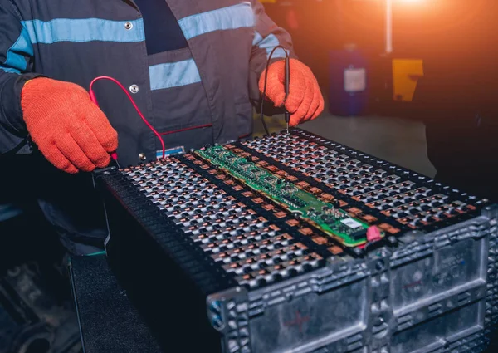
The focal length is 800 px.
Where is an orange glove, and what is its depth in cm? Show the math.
Position in the image: (67, 125)
Edges: (26, 82), (106, 165)
Apparent span = sqrt((106 - 26)^2 + (165 - 82)^2) = 115 px
True span: about 18.3 cm
Distance = focal length * true span / apparent span = 800 * 18.3 / 115 = 127.3 cm
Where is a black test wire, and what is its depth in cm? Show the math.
Position in the image: (266, 82)
Edges: (266, 134), (281, 46)
Apparent span = sqrt((281 - 266)^2 + (134 - 46)^2) = 89 px
True span: about 16.9 cm
Distance = focal length * true span / apparent span = 800 * 16.9 / 89 = 151.9 cm
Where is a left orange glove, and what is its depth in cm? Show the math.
Position in the image: (298, 90)
Edges: (270, 66), (317, 115)
Apparent span = sqrt((317 - 270)^2 + (115 - 66)^2) = 68 px
True span: about 12.9 cm
Distance = focal length * true span / apparent span = 800 * 12.9 / 68 = 151.8 cm
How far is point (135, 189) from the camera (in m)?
1.19
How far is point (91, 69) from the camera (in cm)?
151.9
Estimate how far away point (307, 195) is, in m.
1.12
